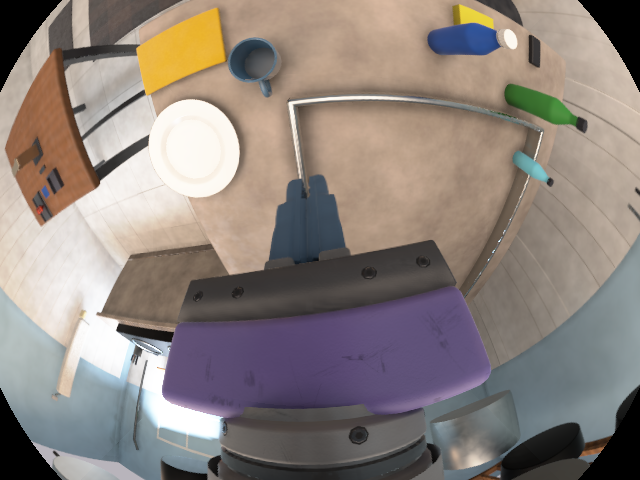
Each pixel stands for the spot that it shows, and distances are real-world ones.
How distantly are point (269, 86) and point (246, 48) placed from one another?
9.5 cm

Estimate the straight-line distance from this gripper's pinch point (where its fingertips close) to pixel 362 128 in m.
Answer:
0.371

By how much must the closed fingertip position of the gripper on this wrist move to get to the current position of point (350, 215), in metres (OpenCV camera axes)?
(0.094, -0.037, 0.448)

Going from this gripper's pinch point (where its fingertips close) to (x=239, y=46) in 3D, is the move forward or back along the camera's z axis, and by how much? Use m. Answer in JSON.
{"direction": "forward", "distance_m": 0.080}

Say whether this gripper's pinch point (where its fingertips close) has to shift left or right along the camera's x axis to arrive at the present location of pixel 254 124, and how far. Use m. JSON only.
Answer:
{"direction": "left", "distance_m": 0.138}

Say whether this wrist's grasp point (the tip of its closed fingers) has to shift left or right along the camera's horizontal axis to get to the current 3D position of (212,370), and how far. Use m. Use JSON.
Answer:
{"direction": "left", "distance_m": 0.023}

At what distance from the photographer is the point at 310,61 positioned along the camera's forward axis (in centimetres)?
32.2

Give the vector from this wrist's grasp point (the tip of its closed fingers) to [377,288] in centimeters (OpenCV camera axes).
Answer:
(2.4, 4.7, -9.2)

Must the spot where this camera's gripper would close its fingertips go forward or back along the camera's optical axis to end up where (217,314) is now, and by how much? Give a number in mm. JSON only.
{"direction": "back", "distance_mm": 89}

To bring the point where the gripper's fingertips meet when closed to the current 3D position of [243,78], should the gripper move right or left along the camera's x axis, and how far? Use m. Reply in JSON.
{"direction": "left", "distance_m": 0.126}

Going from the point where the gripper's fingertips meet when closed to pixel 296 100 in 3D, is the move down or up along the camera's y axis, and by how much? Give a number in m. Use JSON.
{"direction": "up", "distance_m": 0.225}

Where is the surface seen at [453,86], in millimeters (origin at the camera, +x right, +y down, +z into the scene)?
(320, -368, 343)

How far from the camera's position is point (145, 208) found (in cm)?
144.4

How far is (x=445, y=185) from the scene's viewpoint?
1.764 ft

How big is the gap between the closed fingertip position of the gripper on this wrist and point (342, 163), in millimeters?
377

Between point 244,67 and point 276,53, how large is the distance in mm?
116

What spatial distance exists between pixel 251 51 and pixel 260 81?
108mm

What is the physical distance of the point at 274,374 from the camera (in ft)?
0.145

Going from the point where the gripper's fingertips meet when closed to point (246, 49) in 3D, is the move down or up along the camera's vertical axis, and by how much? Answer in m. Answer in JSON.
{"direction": "up", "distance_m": 0.317}

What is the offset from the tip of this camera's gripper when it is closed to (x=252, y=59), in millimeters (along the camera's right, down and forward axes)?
(-128, -329, 152)
